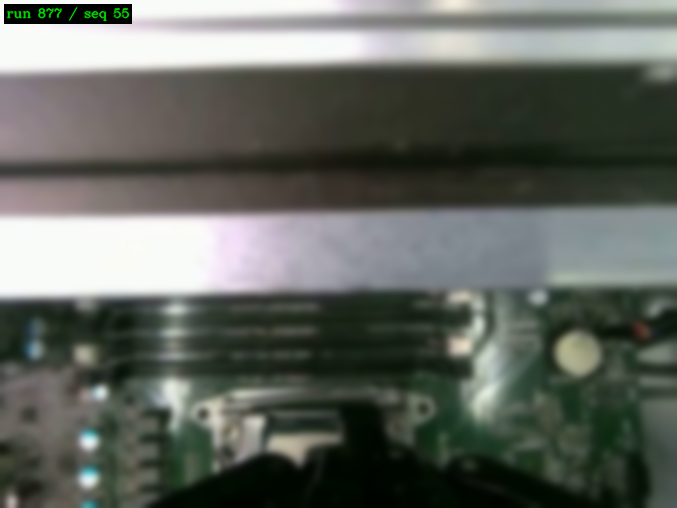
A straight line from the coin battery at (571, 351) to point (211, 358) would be 153 millimeters long.
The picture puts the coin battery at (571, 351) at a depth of 177 millimeters.
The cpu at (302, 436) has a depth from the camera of 171 millimeters.
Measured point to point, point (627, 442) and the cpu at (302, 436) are 142 millimeters apart.
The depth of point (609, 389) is 182 millimeters.
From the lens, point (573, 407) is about 181 millimeters away.
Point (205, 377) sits 179 millimeters from the camera.
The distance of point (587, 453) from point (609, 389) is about 29 millimeters.
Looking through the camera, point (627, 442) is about 181 millimeters away.
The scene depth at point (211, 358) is 179 millimeters.
